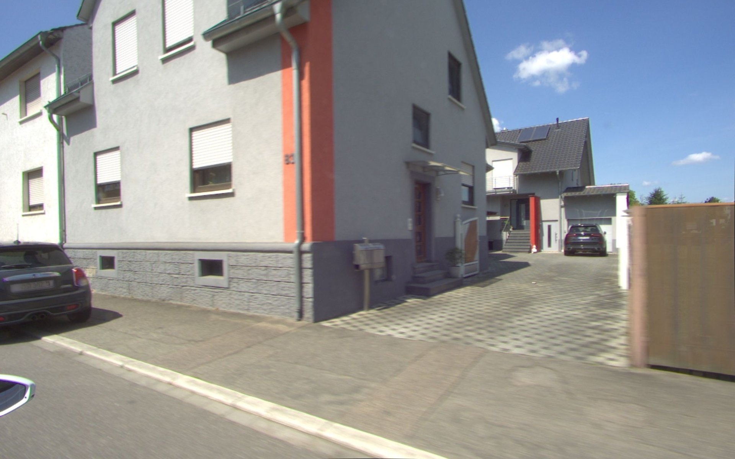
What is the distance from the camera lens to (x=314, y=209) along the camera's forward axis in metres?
6.12

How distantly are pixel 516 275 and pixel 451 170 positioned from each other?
15.5 feet

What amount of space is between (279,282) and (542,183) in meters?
23.8

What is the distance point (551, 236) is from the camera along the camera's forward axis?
2534 centimetres

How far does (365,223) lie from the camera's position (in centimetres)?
728

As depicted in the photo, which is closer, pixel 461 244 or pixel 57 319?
pixel 57 319

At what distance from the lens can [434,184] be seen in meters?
9.82

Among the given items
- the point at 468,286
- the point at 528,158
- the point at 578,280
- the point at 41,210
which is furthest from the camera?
the point at 528,158

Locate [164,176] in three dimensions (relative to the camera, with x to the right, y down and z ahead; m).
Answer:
(-4.42, -1.24, 8.15)

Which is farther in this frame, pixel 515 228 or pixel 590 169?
pixel 590 169

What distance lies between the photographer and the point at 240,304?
6911 millimetres

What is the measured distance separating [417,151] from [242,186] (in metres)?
4.29

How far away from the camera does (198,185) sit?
7752 mm

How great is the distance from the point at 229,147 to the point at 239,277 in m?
2.38

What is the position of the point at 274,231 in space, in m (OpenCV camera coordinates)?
(-1.61, -0.08, 6.49)

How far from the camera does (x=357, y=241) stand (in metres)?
7.06

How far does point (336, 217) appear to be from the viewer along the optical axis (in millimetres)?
6566

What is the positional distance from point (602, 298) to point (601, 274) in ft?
15.4

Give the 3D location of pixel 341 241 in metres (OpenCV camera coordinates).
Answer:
(-0.47, 0.09, 6.64)

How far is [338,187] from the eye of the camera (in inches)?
260

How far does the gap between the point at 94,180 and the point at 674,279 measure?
39.3ft

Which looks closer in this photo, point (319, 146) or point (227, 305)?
point (319, 146)

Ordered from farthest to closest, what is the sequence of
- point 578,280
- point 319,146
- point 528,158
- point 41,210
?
point 528,158, point 41,210, point 578,280, point 319,146
